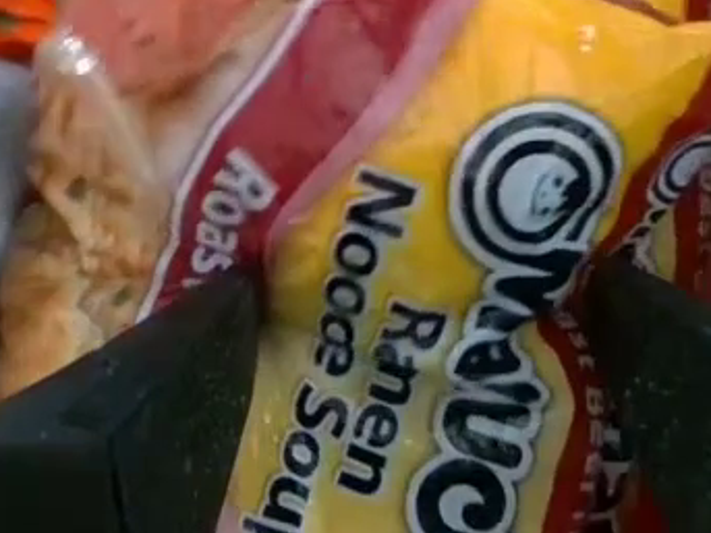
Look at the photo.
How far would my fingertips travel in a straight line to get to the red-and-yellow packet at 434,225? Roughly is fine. Around 2 centimeters to the red-and-yellow packet at 434,225.
